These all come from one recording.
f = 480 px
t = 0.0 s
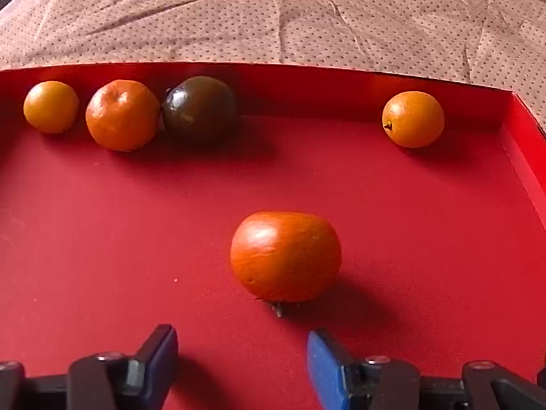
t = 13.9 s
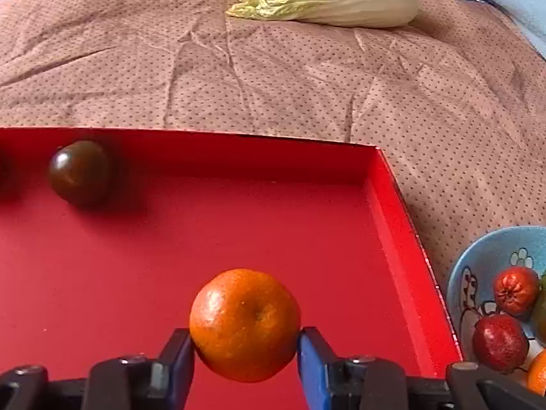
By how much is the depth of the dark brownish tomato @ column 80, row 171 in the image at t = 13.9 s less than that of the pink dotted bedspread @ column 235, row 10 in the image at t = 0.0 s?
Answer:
4.0 inches
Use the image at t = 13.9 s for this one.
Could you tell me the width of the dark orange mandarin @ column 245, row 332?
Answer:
1.4 inches
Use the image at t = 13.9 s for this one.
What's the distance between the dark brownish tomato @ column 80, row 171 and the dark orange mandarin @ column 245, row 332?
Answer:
6.5 inches
